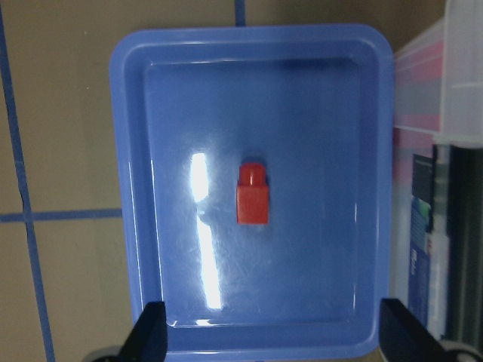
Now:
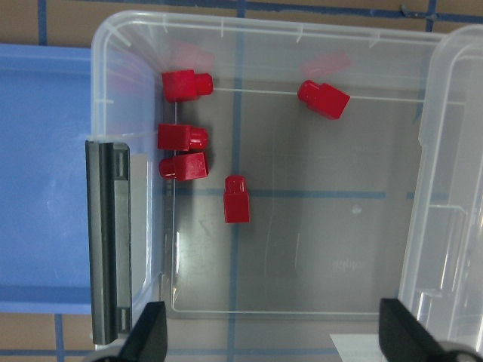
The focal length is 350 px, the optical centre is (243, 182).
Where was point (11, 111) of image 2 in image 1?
[204, 114]
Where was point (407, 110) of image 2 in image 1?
out of view
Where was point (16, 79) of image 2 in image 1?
[209, 75]
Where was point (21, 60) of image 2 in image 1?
[222, 50]
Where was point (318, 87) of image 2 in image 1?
out of view
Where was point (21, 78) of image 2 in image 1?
[215, 72]
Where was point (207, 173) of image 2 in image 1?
hidden
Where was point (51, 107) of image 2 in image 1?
[251, 105]
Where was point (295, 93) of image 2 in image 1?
out of view
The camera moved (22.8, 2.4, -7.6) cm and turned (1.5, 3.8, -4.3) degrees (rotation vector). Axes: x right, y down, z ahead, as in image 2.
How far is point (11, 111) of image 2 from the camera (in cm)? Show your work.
Same point in image 1: (204, 114)
Lens distortion: small
Corrected for the turn = (204, 114) rotated by (-1.5, -3.8, 4.3) degrees = (185, 119)
Shift in x = 185 − 11 = 174 px
Pixels from centre = 185 − 243 = -58 px
Depth = (focal length × move right − pixels from centre × move ahead) ÷ shift = (350 × 22.8 − (-58) × (-7.6)) ÷ 174 = (7980 − 440.8) ÷ 174 = 7539.2 ÷ 174 = 43.3 cm
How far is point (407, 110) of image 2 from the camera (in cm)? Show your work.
Same point in image 1: out of view, so can't triangulate
Depth by eye ≈ 46.0 cm
